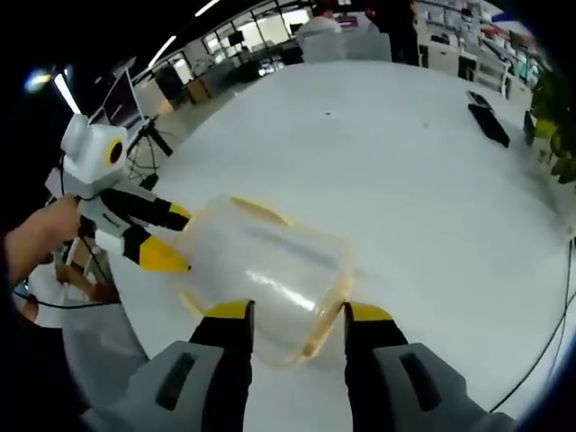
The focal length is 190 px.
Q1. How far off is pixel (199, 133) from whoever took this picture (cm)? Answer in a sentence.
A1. From where the picture was taken, pixel (199, 133) is about 53.8 centimetres away.

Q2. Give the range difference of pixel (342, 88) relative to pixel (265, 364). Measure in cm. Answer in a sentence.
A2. Relative to the camera, pixel (342, 88) is deeper than pixel (265, 364) by 27.8 centimetres.

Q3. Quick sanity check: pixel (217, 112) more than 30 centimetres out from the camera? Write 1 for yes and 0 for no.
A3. 1

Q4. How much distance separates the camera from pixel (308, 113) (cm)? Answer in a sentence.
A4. From the lens, pixel (308, 113) is about 38.8 centimetres away.

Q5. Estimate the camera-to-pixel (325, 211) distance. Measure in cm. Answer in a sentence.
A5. Measured from the camera, pixel (325, 211) is 23.9 centimetres away.

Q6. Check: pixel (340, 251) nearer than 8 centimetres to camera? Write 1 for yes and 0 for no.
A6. 0

